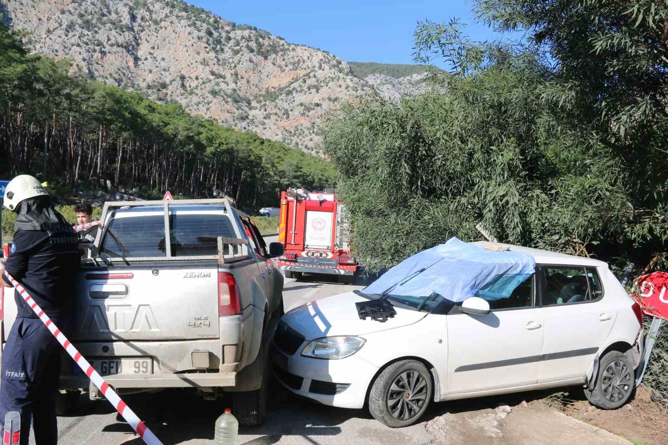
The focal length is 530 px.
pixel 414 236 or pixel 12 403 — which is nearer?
pixel 12 403

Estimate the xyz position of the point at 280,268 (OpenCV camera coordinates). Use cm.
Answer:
(-165, 140, 1628)

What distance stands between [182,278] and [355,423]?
7.28 feet

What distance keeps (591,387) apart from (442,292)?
2.03 meters

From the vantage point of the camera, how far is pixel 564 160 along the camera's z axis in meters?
8.55

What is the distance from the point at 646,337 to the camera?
6270 mm

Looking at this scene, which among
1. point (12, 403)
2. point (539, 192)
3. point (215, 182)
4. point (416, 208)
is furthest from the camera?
point (215, 182)

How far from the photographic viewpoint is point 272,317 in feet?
23.0

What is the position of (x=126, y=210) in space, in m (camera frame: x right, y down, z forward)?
(-2.16, -0.12, 5.52)

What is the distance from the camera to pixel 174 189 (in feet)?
221

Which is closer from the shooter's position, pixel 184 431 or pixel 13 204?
pixel 13 204

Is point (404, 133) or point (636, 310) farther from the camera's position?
point (404, 133)

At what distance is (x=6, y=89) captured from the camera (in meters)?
31.5

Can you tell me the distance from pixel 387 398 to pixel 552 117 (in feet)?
16.0

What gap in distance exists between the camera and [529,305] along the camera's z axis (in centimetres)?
543

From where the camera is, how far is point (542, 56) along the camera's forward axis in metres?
8.37

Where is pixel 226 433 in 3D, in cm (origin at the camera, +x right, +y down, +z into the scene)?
(-74, 146, 365)

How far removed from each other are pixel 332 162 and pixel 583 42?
1230 cm

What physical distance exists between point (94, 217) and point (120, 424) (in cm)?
2816

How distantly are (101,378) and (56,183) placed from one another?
45120 millimetres

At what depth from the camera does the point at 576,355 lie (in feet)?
18.2

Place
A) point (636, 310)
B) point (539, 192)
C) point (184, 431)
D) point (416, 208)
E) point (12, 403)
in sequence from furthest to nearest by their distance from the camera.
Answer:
point (416, 208), point (539, 192), point (636, 310), point (184, 431), point (12, 403)

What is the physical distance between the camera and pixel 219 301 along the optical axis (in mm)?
4074
